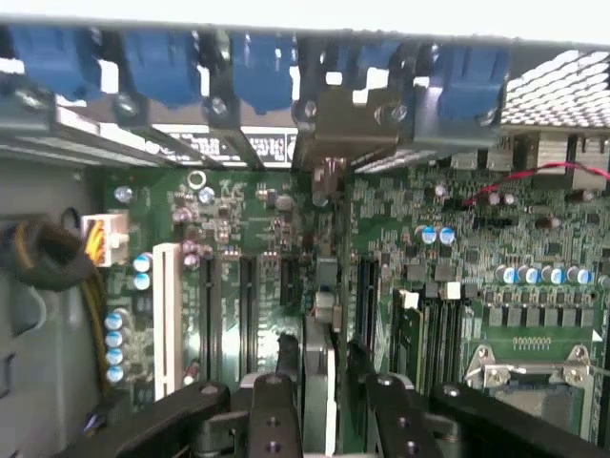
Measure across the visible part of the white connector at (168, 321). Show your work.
Physical size ≈ 1.4 cm
Opposite edges: (154, 322), (181, 321)
Apparent size = √((181 − 154)² + (322 − 321)²) = 27 px
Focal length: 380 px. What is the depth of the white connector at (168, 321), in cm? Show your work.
Depth = focal length × physical size ÷ apparent size = 380 × 1.4 ÷ 27 = 19.7 cm
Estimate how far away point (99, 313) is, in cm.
18.9
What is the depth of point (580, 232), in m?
0.204
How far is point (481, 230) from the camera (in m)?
0.201
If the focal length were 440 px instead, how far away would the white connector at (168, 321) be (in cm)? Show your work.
Depth = focal length × physical size ÷ apparent size = 440 × 1.4 ÷ 27 = 22.8 cm
